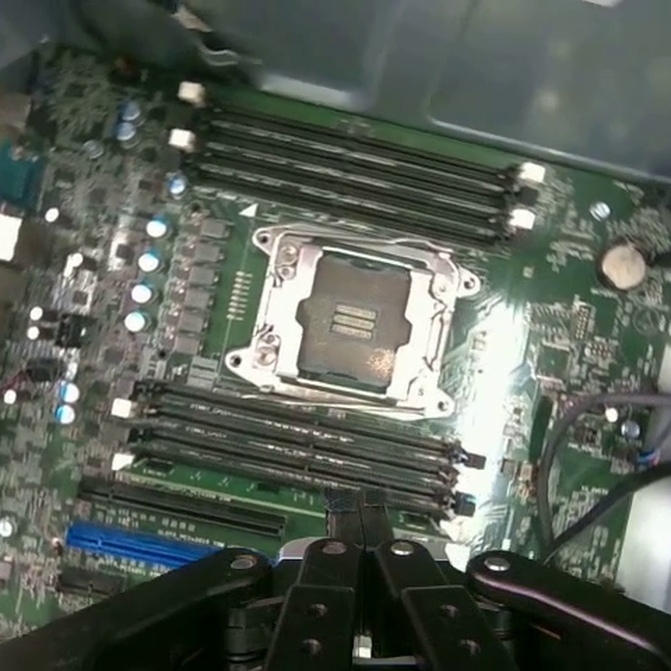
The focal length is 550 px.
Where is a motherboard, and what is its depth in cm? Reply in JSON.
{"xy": [284, 301], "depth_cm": 23.9}
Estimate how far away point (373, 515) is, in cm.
13.8
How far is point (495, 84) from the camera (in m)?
0.200
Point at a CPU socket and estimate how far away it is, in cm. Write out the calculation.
Location: (355, 311)
Opposite edges: (260, 301), (446, 341)
Apparent span = sqrt((446 - 260)**2 + (341 - 301)**2) = 190 px
Actual span ~ 8.4 cm
Depth = focal length * actual span / apparent span = 550 * 8.4 / 190 = 24.3 cm
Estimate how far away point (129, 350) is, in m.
0.244
